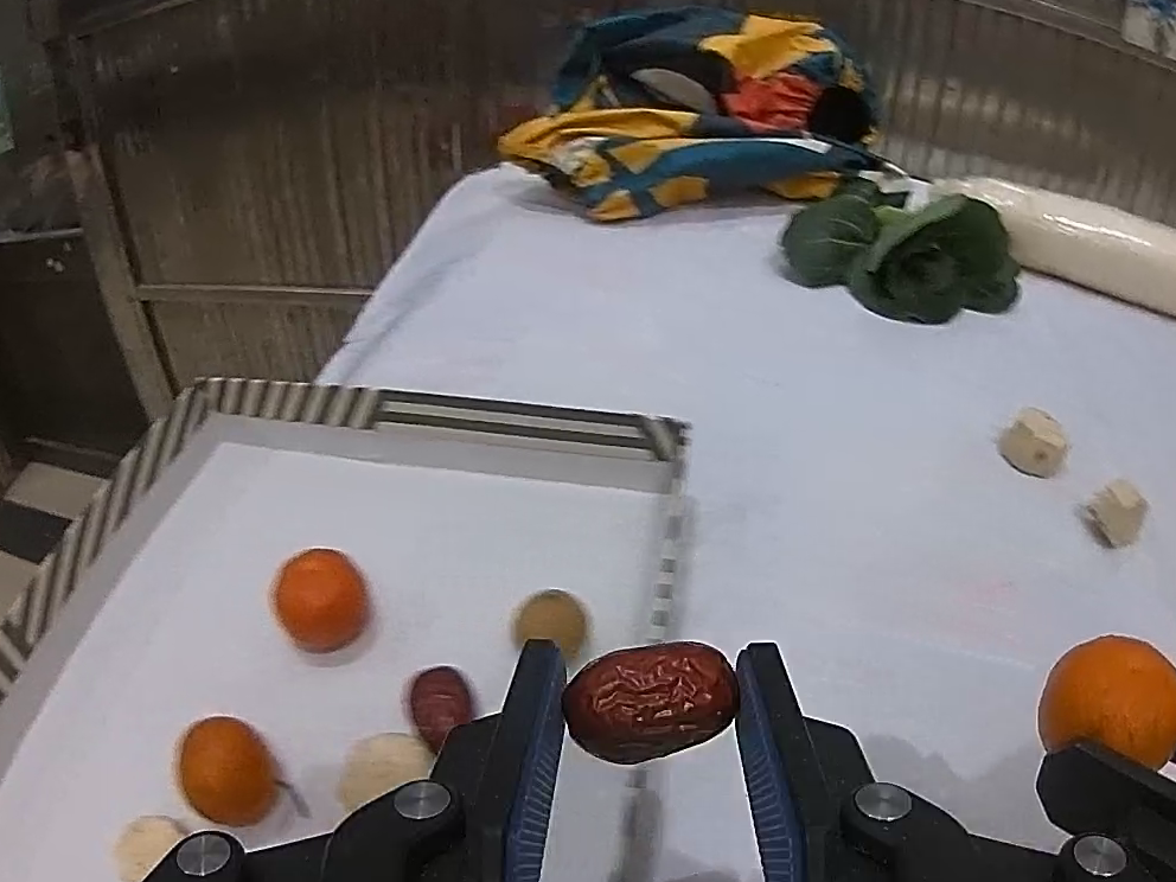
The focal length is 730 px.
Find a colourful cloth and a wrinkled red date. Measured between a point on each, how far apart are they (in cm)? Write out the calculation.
Colourful cloth: at (691, 90), depth: about 56.4 cm
Wrinkled red date: at (652, 701), depth: about 11.0 cm
Gap across the image: about 38.3 cm
Depth gap = 56.4 - 11.0 = 45.4 cm
Total distance = sqrt(gap across the image^2 + depth gap^2) = sqrt(38.3^2 + 45.4^2) = 59.4 cm
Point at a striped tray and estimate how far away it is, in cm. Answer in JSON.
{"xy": [547, 475], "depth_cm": 29.6}
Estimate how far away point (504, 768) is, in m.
0.087
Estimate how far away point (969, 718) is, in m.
0.224
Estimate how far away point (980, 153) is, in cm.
62.9
